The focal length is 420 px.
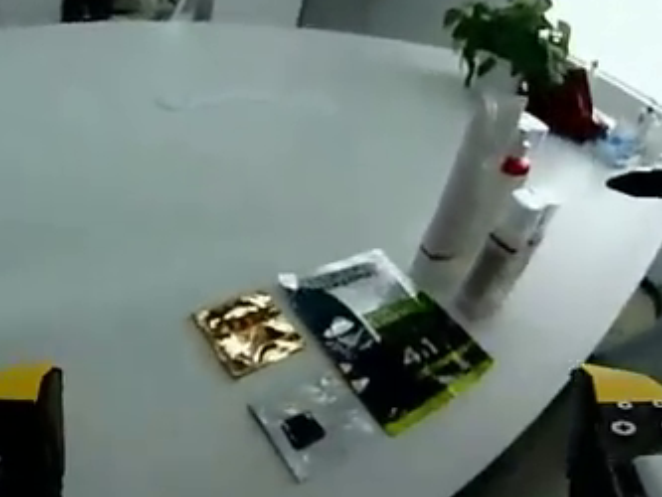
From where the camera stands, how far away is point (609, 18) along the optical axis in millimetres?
1738

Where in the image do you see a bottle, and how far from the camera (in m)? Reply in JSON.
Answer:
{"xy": [505, 249], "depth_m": 0.320}

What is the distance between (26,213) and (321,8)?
12.283 feet

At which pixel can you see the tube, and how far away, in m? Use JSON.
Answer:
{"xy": [462, 185], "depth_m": 0.329}

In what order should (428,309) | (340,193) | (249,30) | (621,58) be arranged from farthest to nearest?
(621,58)
(249,30)
(340,193)
(428,309)

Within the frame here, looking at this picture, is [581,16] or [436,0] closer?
[581,16]

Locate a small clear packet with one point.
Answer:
[303, 424]

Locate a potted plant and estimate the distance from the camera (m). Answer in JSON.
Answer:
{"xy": [513, 48], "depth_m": 0.901}

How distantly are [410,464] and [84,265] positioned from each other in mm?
285

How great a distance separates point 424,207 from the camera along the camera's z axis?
0.50 metres

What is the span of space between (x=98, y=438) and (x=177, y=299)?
0.425ft

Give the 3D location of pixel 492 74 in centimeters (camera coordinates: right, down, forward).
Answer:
(43.4, -44.6, 98.8)

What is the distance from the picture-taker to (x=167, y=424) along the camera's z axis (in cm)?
23.0

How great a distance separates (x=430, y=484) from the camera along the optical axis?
239mm

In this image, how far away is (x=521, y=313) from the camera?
0.39 meters

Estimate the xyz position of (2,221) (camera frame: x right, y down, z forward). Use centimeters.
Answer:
(-30.1, -1.2, 30.2)

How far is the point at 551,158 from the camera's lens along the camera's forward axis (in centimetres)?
80.7

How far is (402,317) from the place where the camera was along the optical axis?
13.62 inches

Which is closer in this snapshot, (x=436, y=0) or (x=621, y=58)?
(x=621, y=58)

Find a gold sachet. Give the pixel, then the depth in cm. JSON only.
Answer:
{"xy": [249, 327], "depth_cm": 30.7}

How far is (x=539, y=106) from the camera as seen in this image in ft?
3.36

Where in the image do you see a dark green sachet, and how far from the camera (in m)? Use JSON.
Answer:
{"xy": [390, 334], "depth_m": 0.328}

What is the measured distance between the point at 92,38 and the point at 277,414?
2.952 ft
